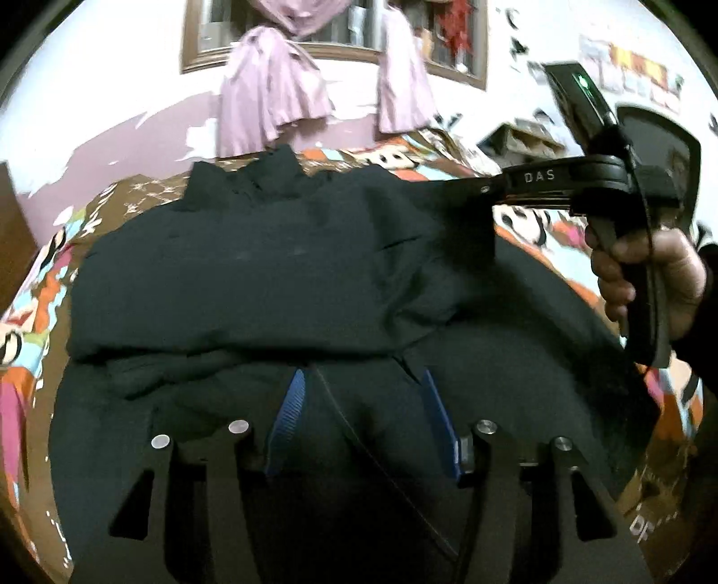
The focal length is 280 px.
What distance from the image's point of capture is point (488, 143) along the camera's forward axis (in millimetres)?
1186

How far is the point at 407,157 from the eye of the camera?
1.005m

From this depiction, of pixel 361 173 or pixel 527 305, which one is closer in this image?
pixel 527 305

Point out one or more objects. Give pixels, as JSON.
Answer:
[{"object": "bed", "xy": [41, 288]}]

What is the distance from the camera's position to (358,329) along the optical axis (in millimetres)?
202

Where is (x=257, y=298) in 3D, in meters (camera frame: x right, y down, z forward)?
(-0.080, -0.004, 0.203)

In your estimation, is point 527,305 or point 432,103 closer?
point 527,305

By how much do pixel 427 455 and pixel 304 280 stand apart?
0.525 ft

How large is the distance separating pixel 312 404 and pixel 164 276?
17.1 centimetres

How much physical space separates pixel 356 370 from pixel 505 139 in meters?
1.559

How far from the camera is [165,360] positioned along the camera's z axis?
6.41 inches

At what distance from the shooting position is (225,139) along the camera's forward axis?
0.831 m

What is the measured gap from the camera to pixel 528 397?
0.145 m

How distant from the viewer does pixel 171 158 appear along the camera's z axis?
0.780m

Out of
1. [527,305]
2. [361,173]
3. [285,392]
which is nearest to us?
[285,392]

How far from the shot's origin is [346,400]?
16.7 cm

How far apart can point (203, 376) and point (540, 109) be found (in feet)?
8.890

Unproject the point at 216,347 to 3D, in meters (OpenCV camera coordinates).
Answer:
(-0.105, 0.032, 0.178)
